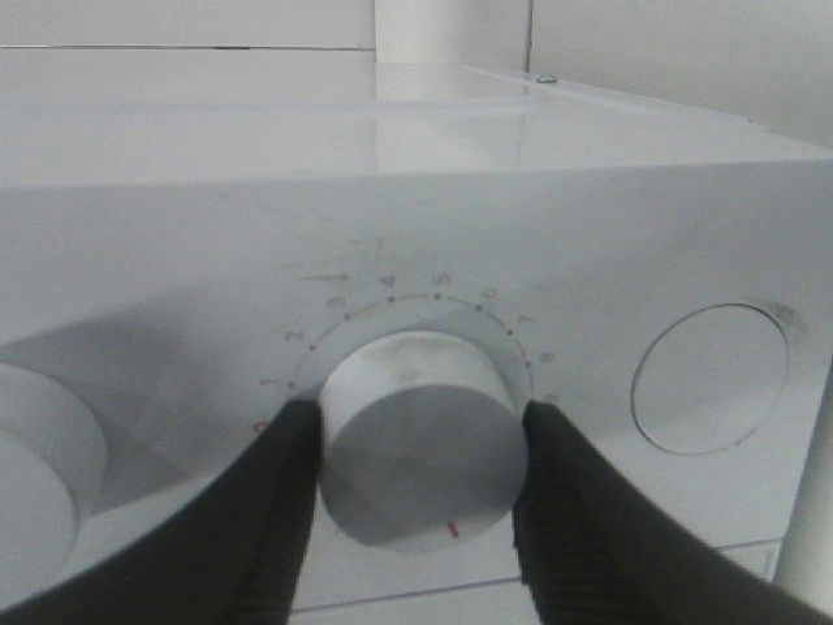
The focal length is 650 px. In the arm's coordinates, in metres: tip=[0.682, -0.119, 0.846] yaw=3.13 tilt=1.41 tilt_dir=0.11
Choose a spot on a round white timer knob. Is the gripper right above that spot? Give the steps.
Round white timer knob: at (423, 472)
Going straight down, the gripper lands at: (417, 458)
Error right in the image ~ 0.011 m
Error up in the image ~ 0.007 m (measured in the arm's xy plane; from this camera angle, the point appears below the landing spot)
Image right, in the arm's axes = (cos(yaw), sin(yaw)) = (cos(3.13), sin(3.13)) = (-1.000, 0.012)
Image up, in the arm's axes = (-sin(yaw), cos(yaw)) = (-0.012, -1.000)
Move = error right * image right + error up * image up = 0.011 * (-1.000, 0.012) + 0.007 * (-0.012, -1.000) = (-0.011, -0.007) m
Target = tip + move = (0.682, -0.119) + (-0.011, -0.007) = (0.671, -0.126) m
Distance to move = sqrt((-0.011)**2 + (-0.007)**2) = 0.013 m
Lined up (within 0.02 m)? 0.013 < 0.02, so yes
